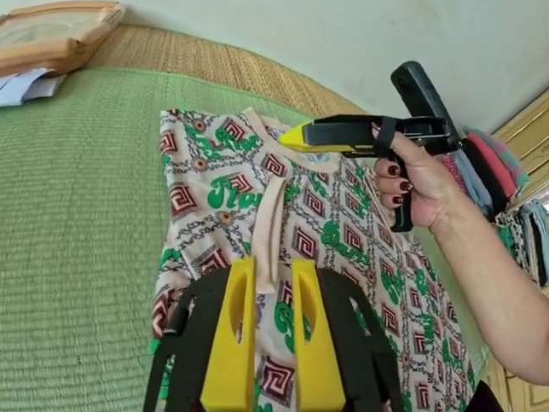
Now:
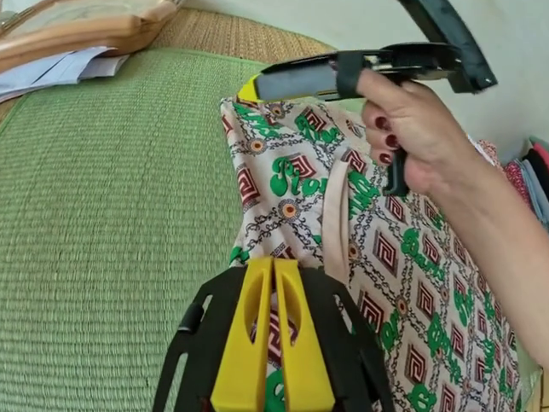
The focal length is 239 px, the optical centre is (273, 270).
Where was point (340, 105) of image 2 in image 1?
[259, 110]
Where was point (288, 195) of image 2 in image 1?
moved
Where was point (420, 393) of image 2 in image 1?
hidden
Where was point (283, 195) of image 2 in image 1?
moved
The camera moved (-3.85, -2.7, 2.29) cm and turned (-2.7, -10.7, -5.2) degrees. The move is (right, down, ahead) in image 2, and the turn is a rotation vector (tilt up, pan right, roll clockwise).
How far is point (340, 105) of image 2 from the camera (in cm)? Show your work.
Match in image 1: (259, 110)
Lens distortion: too large to triangulate
Depth by eye ≈ 30.8 cm
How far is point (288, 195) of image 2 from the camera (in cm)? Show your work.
Match in image 1: it moved, so can't triangulate
Depth by eye ≈ 21.1 cm
